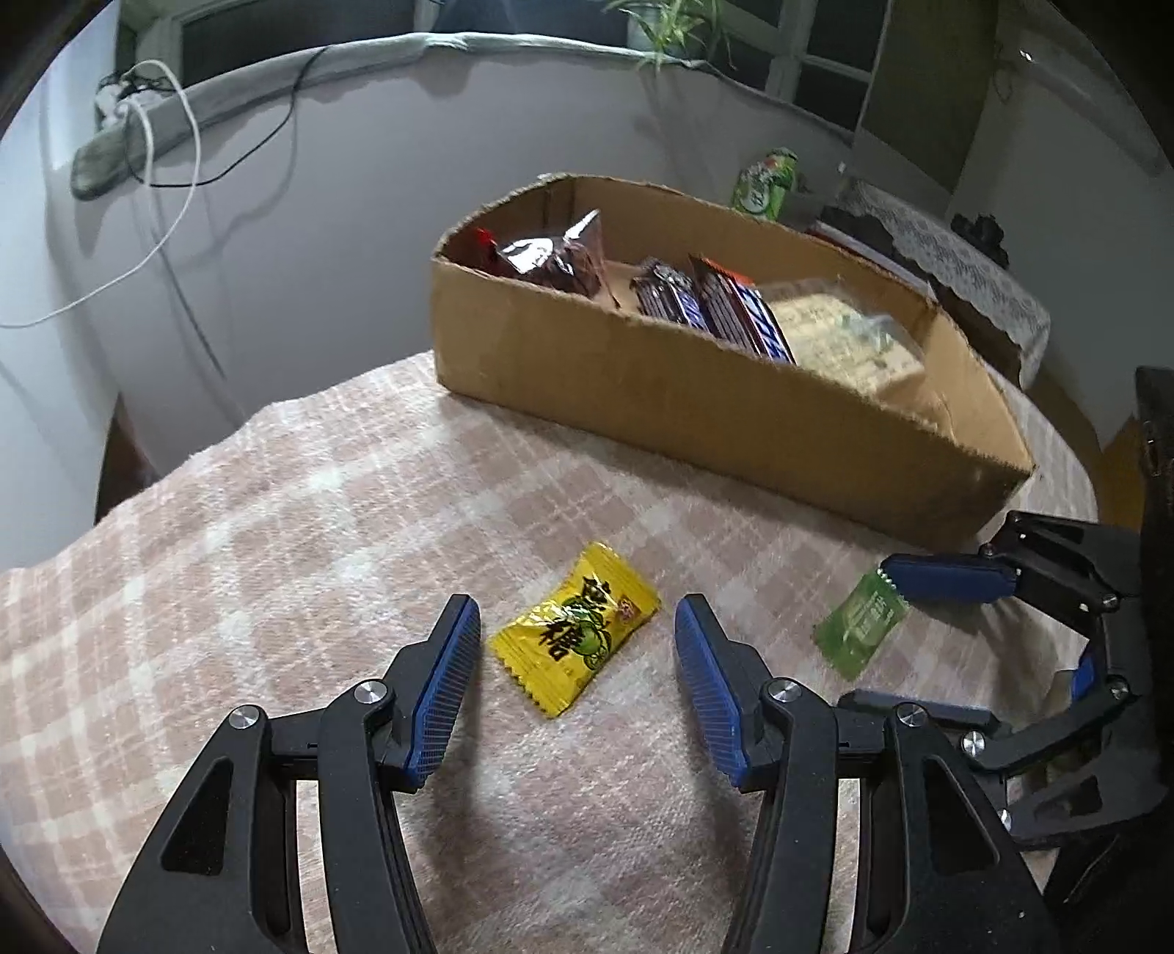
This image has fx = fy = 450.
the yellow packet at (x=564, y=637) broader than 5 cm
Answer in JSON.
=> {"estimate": false}
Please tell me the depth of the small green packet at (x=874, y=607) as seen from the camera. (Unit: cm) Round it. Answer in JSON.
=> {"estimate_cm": 14}
